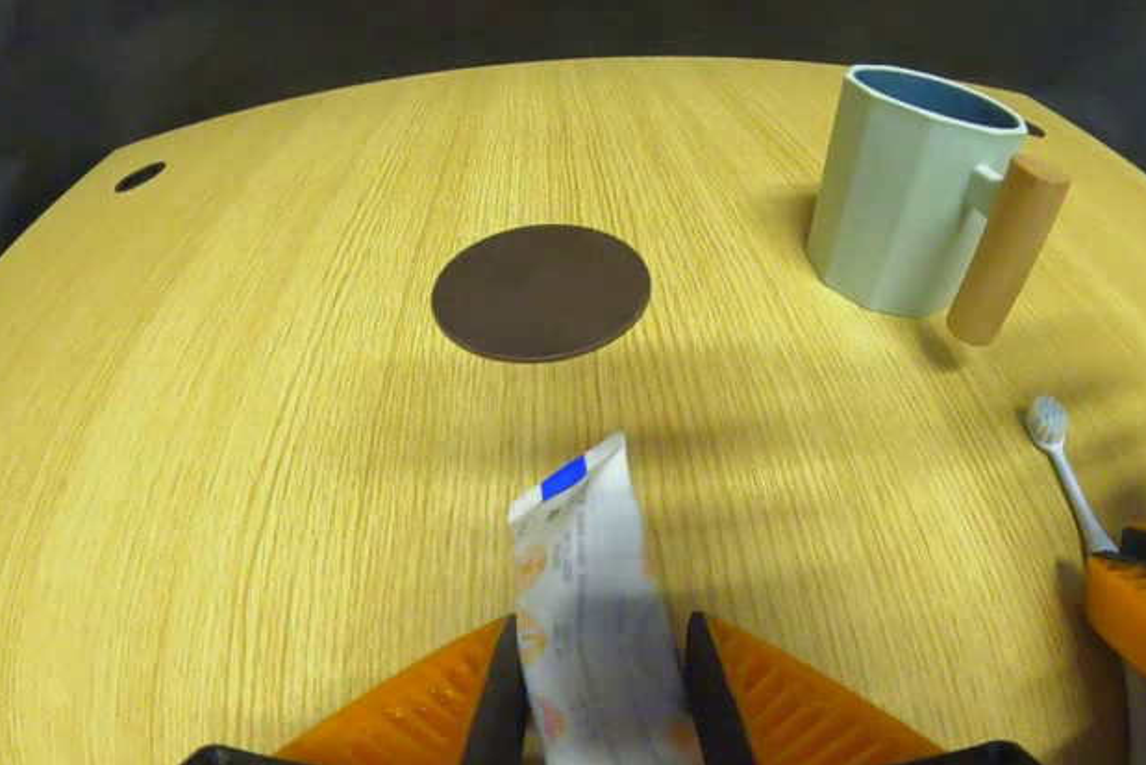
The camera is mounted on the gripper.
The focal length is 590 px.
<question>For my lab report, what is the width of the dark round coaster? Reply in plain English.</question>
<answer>It's about 9.2 cm across.</answer>
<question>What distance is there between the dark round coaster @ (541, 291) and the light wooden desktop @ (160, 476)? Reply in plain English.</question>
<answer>~17.9 cm</answer>
